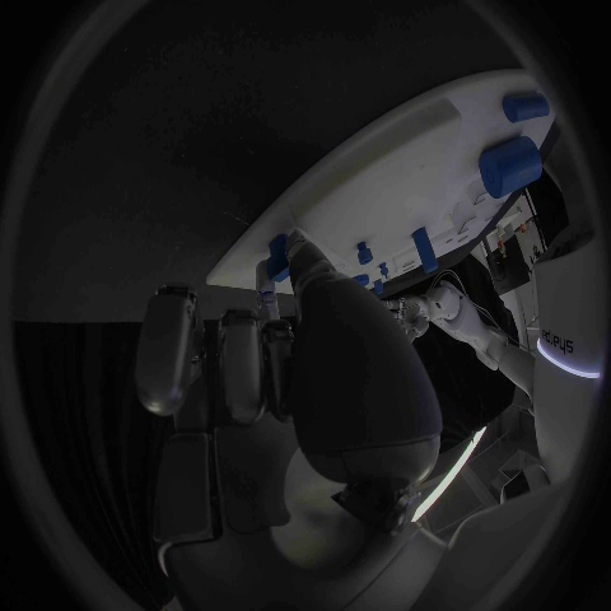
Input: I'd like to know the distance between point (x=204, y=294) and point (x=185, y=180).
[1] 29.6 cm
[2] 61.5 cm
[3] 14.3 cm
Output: 3
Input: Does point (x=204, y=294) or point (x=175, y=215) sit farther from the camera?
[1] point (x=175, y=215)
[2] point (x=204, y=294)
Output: 2
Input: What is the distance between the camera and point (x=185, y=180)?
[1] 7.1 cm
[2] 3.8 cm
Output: 1
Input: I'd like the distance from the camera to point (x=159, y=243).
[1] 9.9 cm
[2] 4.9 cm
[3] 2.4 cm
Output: 1
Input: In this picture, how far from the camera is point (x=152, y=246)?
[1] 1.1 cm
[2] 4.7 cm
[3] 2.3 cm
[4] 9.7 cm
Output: 4
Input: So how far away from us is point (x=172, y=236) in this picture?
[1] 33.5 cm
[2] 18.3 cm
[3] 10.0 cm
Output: 3
